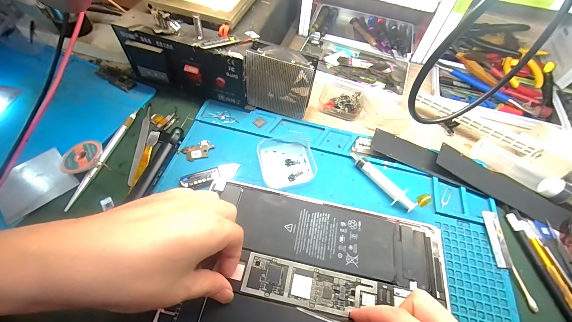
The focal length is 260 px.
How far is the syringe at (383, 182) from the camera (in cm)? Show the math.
Edges: (352, 152), (411, 211)
True size ≈ 9.7 cm
Size in pixels = sqrt((411 - 352)^2 + (211 - 152)^2) = 83 px
Depth = focal length * true size / size in pixels = 260 * 9.7 / 83 = 30.4 cm
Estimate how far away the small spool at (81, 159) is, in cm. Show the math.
Edges: (59, 166), (102, 149)
True size ≈ 5.1 cm
Size in pixels = sqrt((102 - 59)^2 + (166 - 149)^2) = 46 px
Depth = focal length * true size / size in pixels = 260 * 5.1 / 46 = 28.8 cm
